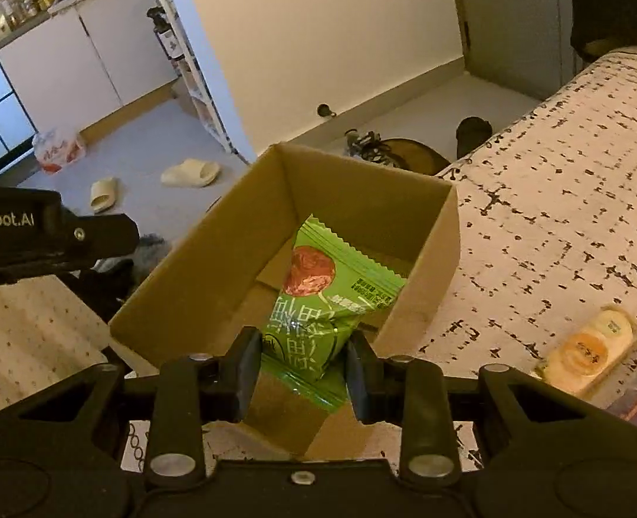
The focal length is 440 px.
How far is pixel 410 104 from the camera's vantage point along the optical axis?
1.448 m

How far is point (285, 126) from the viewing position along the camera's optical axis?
51.70 inches

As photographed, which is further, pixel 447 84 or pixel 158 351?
pixel 447 84

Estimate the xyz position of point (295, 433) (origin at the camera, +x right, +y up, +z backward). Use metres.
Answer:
(-0.014, -0.112, -0.268)

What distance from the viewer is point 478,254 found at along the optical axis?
1.142ft

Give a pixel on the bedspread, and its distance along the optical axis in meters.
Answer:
(585, 172), 0.368 meters

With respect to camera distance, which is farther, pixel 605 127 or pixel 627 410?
pixel 605 127

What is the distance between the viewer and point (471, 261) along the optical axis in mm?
345

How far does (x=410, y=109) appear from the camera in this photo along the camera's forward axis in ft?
4.678

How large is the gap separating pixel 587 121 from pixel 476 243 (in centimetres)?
22.3

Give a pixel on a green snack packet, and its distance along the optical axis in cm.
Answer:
(325, 309), 12.7 cm

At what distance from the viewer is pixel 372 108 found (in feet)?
4.595

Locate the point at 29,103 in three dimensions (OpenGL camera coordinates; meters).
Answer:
(-1.485, 0.783, -1.815)

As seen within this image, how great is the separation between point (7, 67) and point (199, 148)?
1.230 m

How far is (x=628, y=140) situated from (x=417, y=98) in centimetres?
117.8

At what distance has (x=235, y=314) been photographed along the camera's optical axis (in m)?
0.354

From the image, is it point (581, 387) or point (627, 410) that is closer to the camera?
point (627, 410)

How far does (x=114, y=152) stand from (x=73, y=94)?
475 mm

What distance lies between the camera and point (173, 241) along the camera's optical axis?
48.52 inches
